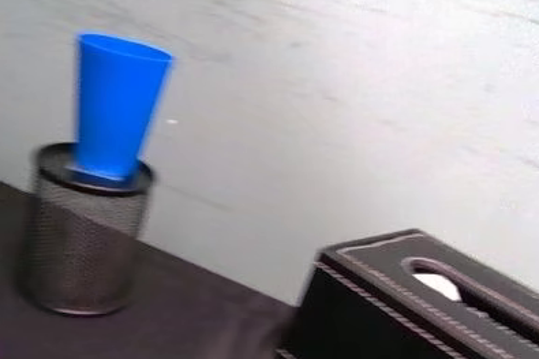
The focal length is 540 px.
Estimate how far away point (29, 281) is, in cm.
37.8
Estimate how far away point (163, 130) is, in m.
0.74
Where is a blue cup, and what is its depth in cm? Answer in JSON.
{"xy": [122, 71], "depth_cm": 32.5}
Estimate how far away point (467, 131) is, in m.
0.59
